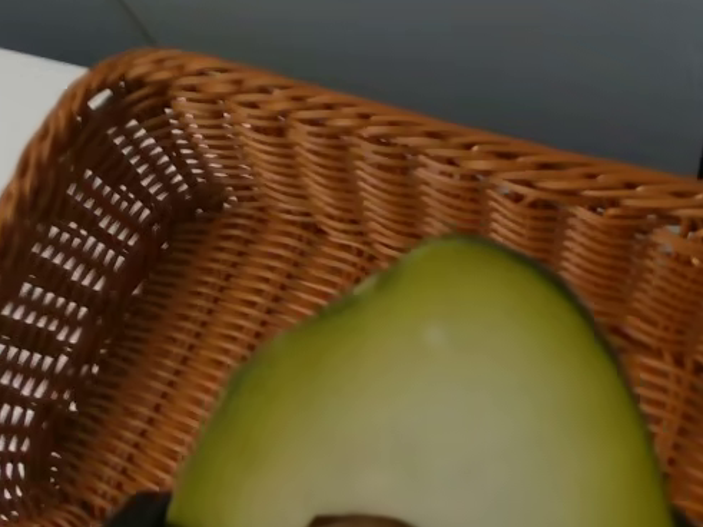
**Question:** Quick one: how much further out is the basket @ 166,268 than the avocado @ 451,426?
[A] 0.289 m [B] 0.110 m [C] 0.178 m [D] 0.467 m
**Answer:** A

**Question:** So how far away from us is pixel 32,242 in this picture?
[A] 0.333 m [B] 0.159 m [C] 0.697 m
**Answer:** A

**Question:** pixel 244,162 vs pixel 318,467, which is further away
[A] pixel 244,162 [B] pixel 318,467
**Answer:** A

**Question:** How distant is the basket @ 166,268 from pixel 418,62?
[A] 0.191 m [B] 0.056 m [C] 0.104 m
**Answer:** A

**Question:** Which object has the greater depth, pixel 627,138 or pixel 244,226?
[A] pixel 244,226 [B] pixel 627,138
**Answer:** B

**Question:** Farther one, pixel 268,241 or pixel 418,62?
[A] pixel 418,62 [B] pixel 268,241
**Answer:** A

